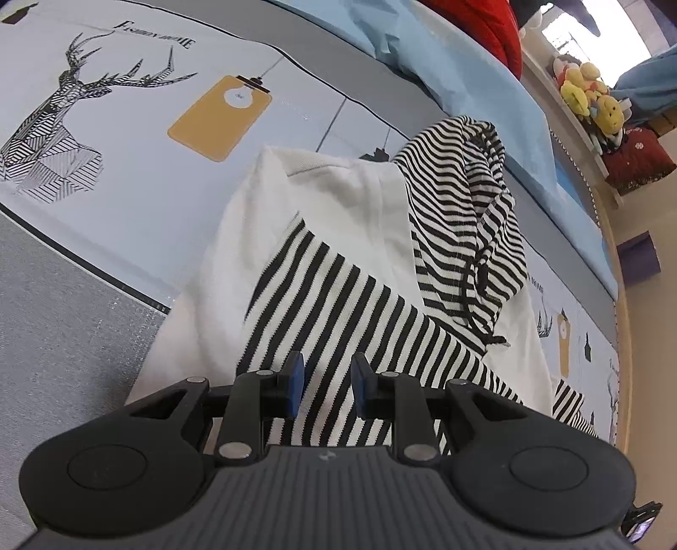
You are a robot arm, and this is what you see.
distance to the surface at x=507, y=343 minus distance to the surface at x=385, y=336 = 8.8 cm.
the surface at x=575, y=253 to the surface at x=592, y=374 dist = 30.4 cm.
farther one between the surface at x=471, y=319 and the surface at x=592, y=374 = The surface at x=592, y=374.
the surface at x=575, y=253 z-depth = 61.5 cm.
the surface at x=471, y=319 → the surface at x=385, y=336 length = 11.4 cm.
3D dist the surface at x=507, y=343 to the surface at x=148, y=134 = 45.4 cm.
